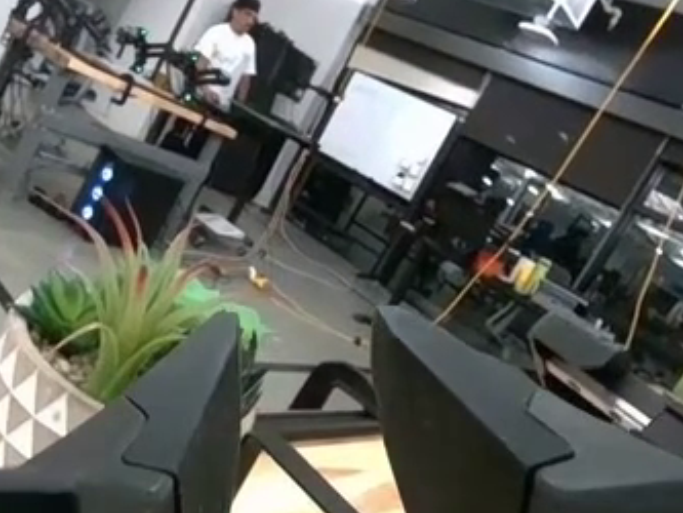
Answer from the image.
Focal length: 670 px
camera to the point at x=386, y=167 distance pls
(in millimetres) 4576
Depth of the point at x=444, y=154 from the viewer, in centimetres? 446.6
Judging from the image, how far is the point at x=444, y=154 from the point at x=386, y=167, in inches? 15.1
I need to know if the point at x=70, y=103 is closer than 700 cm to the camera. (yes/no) yes
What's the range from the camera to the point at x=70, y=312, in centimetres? 29.6
